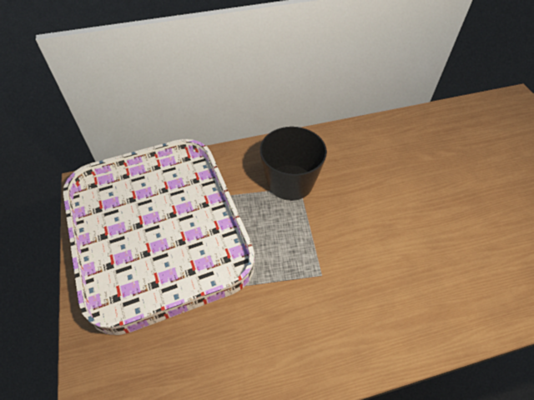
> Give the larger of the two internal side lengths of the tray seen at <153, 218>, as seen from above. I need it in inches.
14.0
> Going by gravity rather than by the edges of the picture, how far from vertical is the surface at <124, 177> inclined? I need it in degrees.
90
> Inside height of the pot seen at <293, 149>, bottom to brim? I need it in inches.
3.9
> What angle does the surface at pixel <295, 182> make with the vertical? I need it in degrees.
9
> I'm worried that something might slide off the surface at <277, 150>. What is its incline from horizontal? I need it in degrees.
81
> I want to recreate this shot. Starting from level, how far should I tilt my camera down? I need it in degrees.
53
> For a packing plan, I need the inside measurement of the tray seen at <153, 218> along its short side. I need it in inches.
11.4
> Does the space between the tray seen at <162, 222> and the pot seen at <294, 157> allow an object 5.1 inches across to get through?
no
